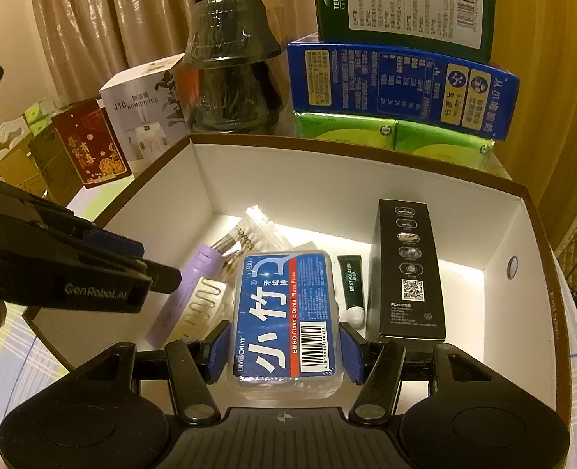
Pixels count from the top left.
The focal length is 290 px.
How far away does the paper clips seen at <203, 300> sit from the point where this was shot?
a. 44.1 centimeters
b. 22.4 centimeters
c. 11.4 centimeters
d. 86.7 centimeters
b
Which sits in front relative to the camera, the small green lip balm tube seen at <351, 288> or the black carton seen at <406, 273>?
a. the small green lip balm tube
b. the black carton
b
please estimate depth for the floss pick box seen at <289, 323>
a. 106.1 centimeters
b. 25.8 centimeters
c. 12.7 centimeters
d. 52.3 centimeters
c
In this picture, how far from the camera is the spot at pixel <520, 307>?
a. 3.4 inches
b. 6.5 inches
b
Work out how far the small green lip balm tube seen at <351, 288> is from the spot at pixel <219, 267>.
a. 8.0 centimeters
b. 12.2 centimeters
b
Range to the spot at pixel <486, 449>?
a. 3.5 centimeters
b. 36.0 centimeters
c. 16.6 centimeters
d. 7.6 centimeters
a
